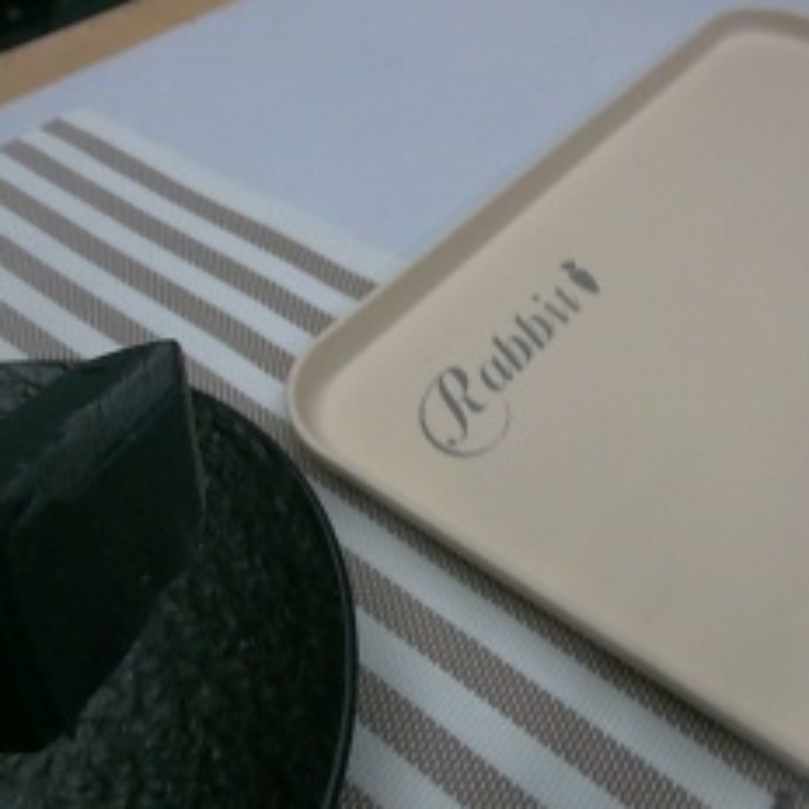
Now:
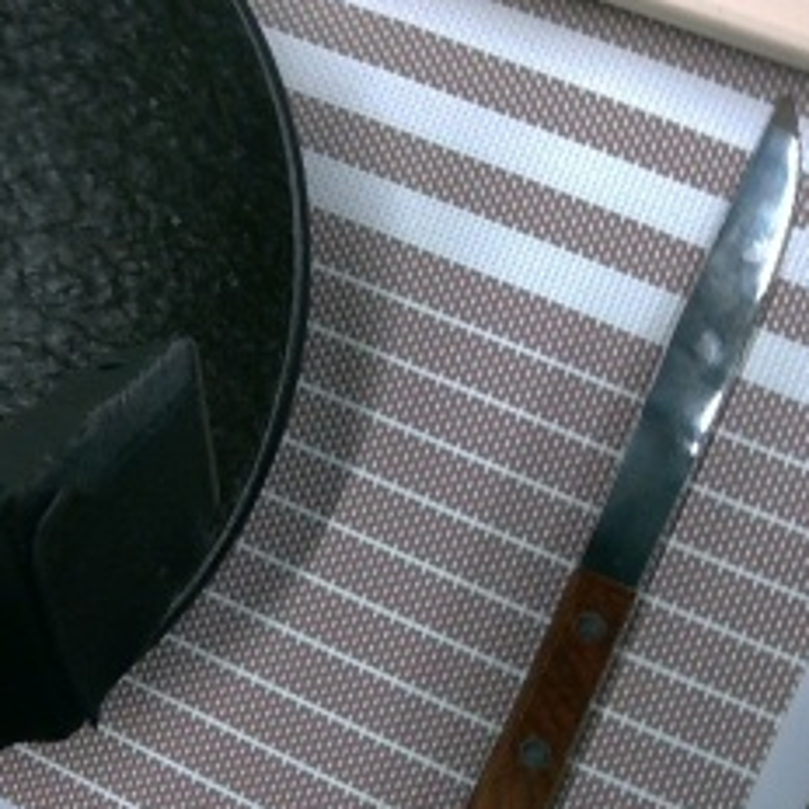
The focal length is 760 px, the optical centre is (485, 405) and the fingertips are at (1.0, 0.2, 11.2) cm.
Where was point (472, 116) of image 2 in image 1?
[524, 746]
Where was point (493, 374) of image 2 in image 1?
out of view
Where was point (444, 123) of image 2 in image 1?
[492, 742]
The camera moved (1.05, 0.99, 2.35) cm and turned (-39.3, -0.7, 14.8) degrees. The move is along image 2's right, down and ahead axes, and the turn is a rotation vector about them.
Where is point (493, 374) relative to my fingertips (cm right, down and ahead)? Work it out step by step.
Match in image 1: out of view, so can't triangulate
Depth ≈ 16.3 cm
Right of the camera = (x - centre x) × depth / focal length = (493 - 485) × 16.3 / 760 = 0.2 cm
Down from the camera = (y - centre y) × depth / focal length = (374 - 405) × 16.3 / 760 = -0.7 cm
From the fingertips = (right, down, depth) - fingertips = (0.2, -0.7, 16.3) - (1.0, 0.2, 11.2) = (-0.8, -0.9, 5.1) cm
Is that point where the fingertips would close? no
